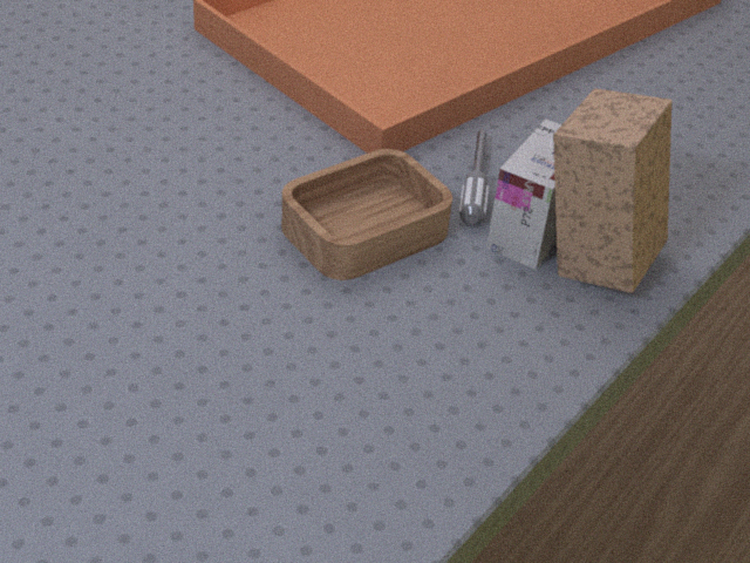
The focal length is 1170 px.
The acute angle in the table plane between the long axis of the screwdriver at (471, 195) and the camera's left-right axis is 82°.
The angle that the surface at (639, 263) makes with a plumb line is 12°.
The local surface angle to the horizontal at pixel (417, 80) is 0°.
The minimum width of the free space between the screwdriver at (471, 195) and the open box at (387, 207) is 0.008 m.
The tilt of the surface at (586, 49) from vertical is 0°.
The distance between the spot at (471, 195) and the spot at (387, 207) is 0.048 m.
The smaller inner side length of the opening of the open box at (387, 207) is 0.053 m.
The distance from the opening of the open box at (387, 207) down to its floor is 0.019 m.
